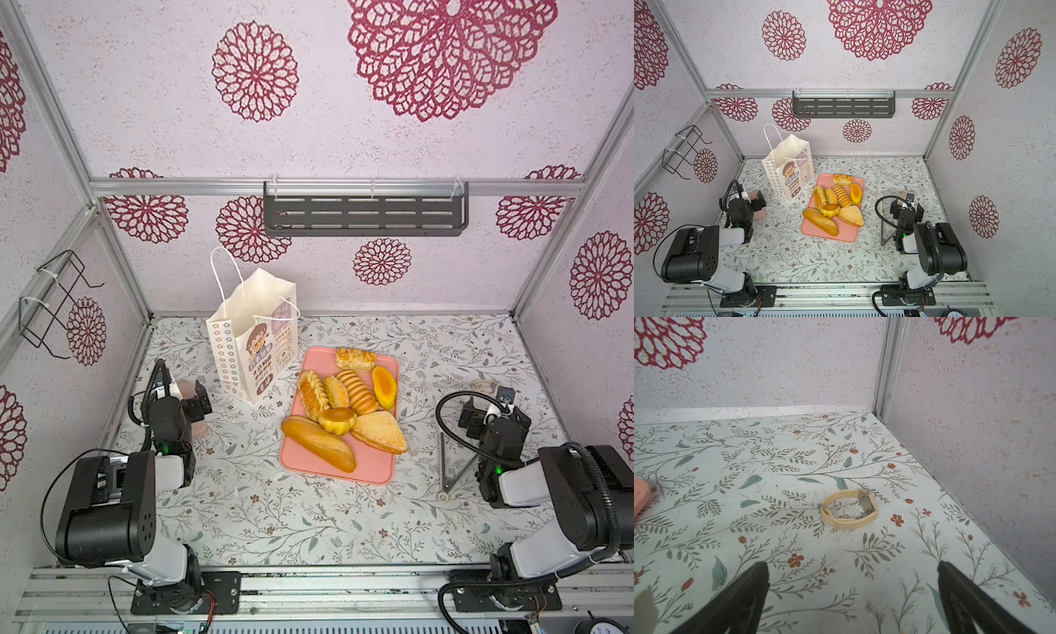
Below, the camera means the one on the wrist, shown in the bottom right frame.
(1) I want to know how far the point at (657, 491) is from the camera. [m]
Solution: Around 0.240 metres
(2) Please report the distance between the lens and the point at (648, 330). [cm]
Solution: Around 31.4 centimetres
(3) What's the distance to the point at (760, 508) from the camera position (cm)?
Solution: Around 22.8 centimetres
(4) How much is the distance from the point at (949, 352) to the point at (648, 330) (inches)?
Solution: Around 20.5 inches
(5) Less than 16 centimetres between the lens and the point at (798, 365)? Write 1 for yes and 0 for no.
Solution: 0
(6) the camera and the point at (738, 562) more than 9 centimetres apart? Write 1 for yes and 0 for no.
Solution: 1
